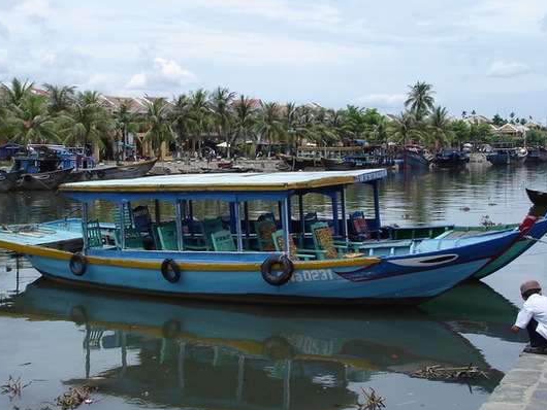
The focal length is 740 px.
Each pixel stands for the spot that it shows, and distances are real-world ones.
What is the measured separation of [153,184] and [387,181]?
39.8m

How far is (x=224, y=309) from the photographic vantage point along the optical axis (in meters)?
12.8

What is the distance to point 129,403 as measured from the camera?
868 centimetres

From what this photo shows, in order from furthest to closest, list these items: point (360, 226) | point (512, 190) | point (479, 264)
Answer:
point (512, 190)
point (360, 226)
point (479, 264)

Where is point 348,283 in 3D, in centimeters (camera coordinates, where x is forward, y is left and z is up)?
(1186, -118, -124)

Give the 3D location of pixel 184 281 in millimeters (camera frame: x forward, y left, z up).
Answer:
(12805, 1541, -1326)

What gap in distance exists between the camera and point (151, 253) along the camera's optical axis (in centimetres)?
1305

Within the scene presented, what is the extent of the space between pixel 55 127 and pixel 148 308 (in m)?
40.6

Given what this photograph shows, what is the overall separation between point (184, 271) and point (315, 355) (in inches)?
125

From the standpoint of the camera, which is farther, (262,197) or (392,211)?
(392,211)

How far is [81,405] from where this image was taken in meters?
8.53

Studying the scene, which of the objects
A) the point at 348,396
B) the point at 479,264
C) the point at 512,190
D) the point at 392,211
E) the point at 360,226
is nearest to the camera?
the point at 348,396

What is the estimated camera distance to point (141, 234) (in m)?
14.3

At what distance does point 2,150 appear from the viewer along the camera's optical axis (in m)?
44.3

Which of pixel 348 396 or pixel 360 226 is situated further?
pixel 360 226

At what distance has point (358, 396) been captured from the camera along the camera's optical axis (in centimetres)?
885

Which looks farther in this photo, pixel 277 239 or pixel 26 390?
pixel 277 239

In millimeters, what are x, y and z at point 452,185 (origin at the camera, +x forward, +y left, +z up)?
(46448, -11000, 1189)

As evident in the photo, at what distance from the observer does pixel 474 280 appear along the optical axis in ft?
48.8

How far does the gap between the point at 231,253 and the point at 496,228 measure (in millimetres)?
5216

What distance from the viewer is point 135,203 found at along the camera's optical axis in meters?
26.5

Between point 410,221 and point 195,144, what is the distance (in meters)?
47.5

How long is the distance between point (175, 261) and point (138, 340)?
1.75 metres
